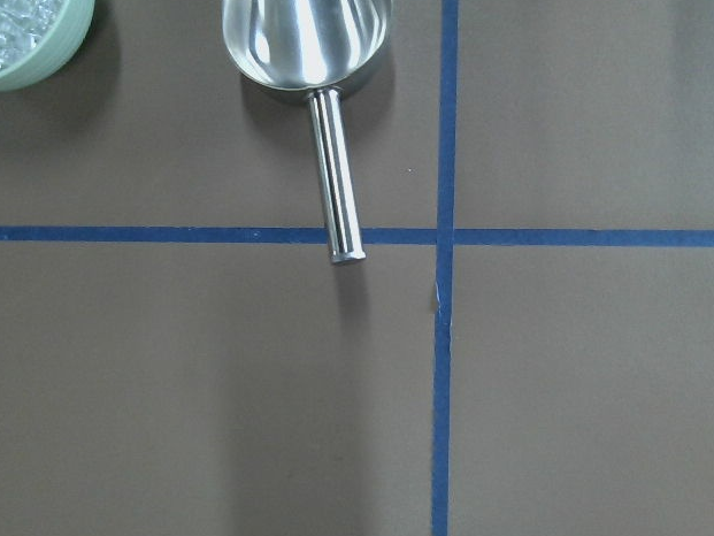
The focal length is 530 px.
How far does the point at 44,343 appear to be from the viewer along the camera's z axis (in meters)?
0.35

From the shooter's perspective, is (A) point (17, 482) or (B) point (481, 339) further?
(A) point (17, 482)

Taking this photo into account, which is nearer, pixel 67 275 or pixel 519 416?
pixel 519 416

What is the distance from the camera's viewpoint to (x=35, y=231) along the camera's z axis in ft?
1.14

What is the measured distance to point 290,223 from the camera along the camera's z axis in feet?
1.09

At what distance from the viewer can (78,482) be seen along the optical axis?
1.128 feet

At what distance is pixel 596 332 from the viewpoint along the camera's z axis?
317 millimetres

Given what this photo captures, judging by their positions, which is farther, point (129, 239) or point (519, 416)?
point (129, 239)

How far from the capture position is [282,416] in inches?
13.09

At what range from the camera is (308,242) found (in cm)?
33.2

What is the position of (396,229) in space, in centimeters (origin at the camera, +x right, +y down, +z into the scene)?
(2.4, -2.4, 32.7)

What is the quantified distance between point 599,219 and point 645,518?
0.586 ft

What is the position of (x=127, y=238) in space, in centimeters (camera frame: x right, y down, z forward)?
(-14.8, -1.9, 34.2)

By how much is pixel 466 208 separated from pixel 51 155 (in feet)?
0.89

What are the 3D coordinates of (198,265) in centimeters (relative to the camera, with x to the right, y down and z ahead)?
(-10.1, -0.2, 33.8)

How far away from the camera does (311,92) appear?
0.935 feet

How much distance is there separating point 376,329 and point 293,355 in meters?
0.05

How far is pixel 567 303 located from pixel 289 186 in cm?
18.4

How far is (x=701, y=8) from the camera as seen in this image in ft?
1.03

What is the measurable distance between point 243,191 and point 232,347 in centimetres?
9.9

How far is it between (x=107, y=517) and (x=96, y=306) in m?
0.14
